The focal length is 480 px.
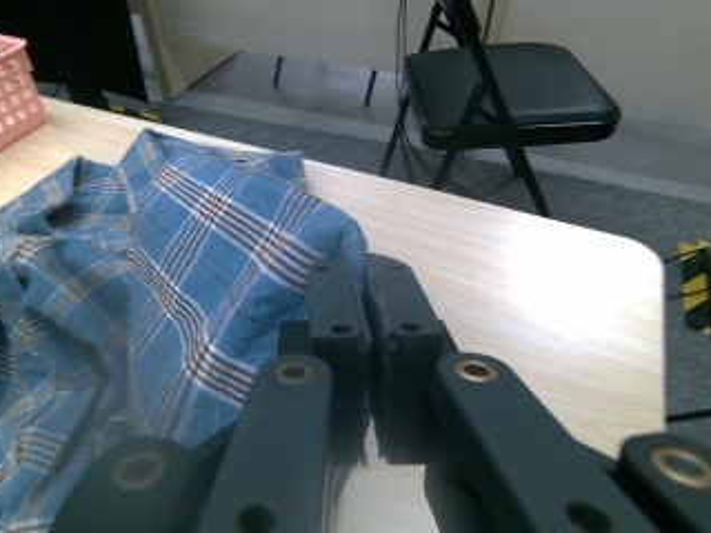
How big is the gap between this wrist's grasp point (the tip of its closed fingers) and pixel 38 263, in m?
0.195

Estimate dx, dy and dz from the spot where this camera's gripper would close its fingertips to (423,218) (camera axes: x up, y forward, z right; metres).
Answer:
(0.045, 0.279, 0.054)

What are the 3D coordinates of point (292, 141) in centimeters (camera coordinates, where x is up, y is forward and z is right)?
(43.6, 166.1, -22.2)

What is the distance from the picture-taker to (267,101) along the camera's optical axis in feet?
6.089

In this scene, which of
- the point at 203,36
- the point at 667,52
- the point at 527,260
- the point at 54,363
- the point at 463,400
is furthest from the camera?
the point at 203,36

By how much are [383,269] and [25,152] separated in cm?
50.0

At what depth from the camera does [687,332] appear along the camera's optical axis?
114.6cm

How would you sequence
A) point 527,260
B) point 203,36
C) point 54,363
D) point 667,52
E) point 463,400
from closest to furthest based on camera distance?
point 463,400, point 54,363, point 527,260, point 667,52, point 203,36

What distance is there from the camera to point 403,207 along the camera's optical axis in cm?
40.1

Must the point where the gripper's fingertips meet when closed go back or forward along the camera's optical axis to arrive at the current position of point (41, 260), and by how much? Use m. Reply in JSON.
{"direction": "forward", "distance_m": 0.116}

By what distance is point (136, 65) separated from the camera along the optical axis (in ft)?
4.834

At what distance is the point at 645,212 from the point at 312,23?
110.2cm

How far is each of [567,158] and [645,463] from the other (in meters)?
1.655

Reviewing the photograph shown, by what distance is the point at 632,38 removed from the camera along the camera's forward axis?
1.196 metres

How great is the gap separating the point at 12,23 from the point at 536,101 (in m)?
1.316

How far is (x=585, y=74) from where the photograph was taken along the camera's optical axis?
3.499 feet

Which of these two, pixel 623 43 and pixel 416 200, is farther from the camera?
pixel 623 43

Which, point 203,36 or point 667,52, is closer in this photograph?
point 667,52

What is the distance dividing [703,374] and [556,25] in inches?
34.17

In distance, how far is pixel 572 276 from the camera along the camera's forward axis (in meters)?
0.350

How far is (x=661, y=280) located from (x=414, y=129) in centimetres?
144.1

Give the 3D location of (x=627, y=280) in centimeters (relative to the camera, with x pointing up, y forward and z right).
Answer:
(-1.0, 34.9, 18.6)

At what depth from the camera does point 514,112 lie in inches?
37.59

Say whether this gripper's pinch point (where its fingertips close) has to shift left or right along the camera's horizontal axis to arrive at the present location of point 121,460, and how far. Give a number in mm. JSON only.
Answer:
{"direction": "left", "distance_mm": 26}

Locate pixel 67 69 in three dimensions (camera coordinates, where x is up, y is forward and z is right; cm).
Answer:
(54.3, 125.7, -79.2)

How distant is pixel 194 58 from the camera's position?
6.301 feet
